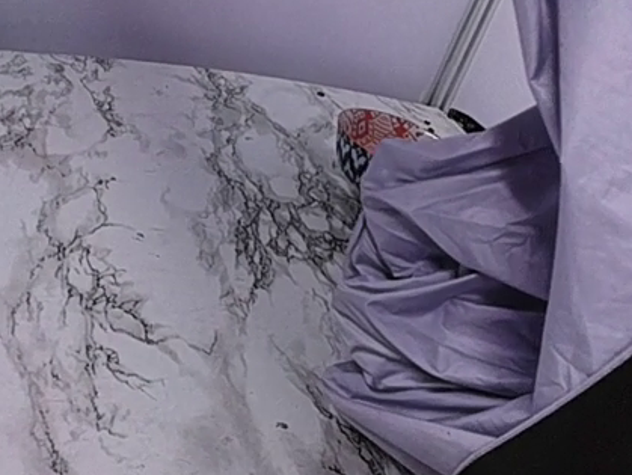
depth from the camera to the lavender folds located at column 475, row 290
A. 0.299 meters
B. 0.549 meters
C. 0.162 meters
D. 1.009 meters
C
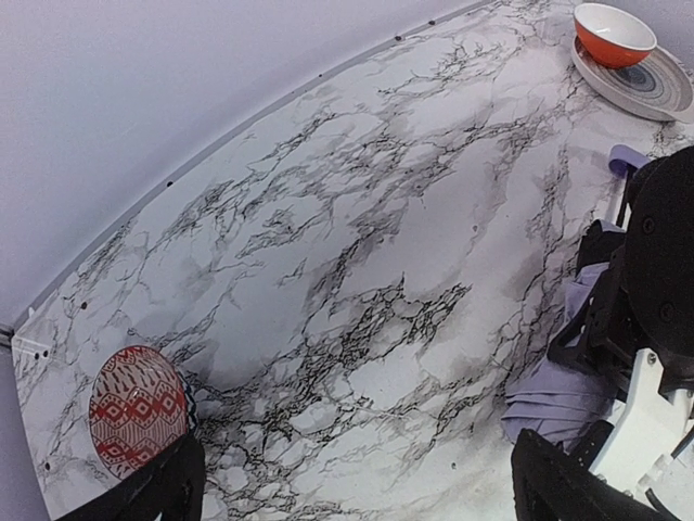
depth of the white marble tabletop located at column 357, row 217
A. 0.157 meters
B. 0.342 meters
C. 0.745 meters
B
